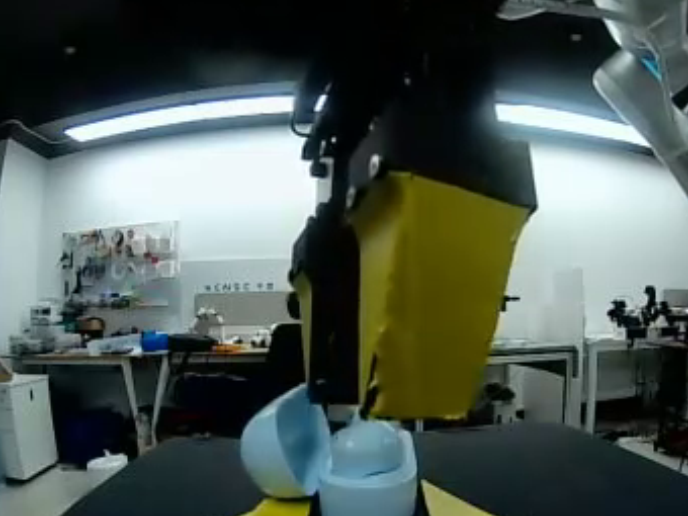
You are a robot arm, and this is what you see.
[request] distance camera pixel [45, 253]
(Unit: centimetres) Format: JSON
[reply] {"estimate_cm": 316.2}
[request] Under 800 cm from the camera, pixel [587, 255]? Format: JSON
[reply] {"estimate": true}
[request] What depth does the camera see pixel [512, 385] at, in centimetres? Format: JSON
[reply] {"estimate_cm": 307.6}
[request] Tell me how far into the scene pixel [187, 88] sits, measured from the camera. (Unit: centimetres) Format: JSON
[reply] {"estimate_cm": 293.7}
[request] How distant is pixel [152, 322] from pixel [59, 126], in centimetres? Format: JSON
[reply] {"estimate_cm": 199.2}
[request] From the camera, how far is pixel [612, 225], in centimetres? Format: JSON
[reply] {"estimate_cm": 320.1}
